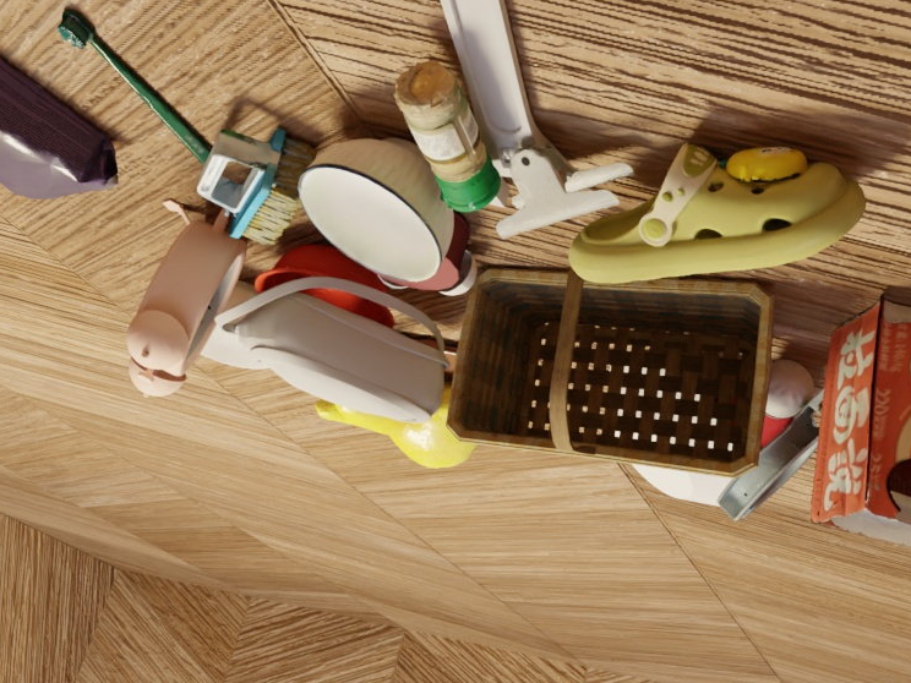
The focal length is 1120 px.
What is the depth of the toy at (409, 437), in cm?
118.2
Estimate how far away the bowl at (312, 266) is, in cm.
101.4
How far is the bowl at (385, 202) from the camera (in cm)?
80.7
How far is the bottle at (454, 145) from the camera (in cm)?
71.7
